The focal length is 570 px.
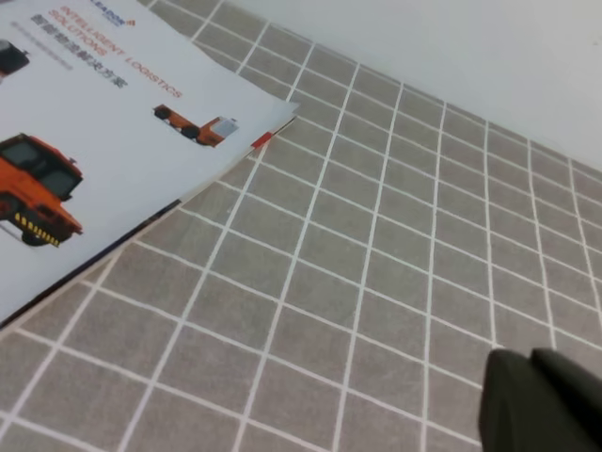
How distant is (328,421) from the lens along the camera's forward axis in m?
0.299

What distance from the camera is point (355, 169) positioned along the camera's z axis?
1.501ft

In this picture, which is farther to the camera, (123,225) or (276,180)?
(276,180)

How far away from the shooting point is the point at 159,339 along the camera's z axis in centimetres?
29.3

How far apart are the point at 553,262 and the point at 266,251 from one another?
0.839 ft

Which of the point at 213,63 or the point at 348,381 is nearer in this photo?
the point at 348,381

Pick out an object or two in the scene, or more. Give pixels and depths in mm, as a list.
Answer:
- book [103,140]: 369 mm

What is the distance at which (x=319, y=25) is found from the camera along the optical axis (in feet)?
1.824

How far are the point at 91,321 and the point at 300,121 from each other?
257mm

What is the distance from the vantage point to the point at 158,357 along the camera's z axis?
0.940ft

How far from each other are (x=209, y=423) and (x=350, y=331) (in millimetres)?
108

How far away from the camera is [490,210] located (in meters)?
0.490

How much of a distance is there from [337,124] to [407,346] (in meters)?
0.216

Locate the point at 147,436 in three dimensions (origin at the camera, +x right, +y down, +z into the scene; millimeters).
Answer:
(-65, 87, 259)

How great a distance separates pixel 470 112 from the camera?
23.29 inches

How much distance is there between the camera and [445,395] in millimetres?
340

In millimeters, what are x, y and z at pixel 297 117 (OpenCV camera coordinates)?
(6, -104, 475)

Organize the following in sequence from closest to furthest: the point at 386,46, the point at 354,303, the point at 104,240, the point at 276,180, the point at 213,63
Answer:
the point at 104,240
the point at 354,303
the point at 276,180
the point at 213,63
the point at 386,46
